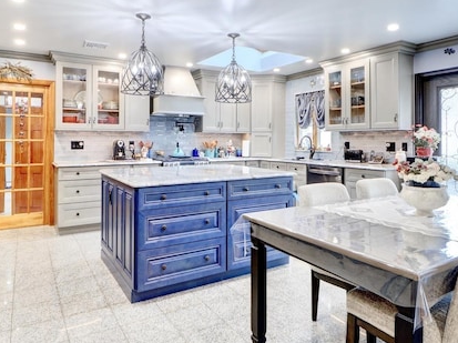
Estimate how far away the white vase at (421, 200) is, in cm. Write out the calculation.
Edges: (400, 195), (449, 197)
Real size: about 28.5 cm
Apparent size = sqrt((449 - 400)^2 + (197 - 195)^2) = 49 px
Focal length: about 350 px
Distance from the camera = focal length * real size / apparent size = 350 * 28.5 / 49 = 203.6 cm
